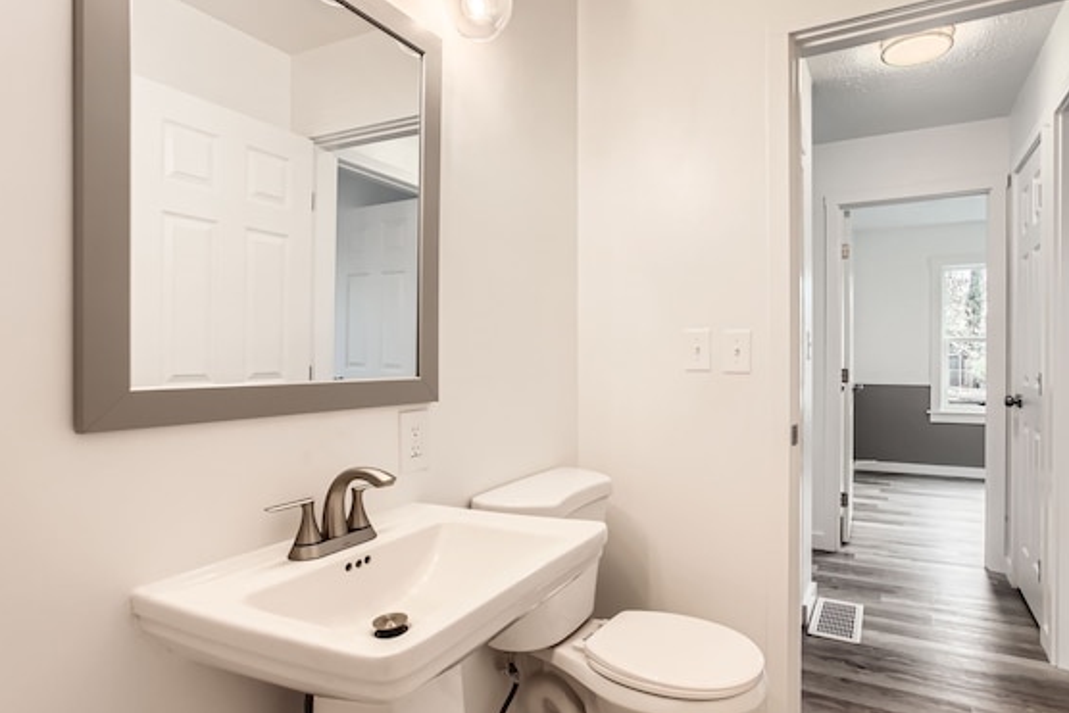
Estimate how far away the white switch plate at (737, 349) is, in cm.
176.1
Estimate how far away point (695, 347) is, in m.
1.817
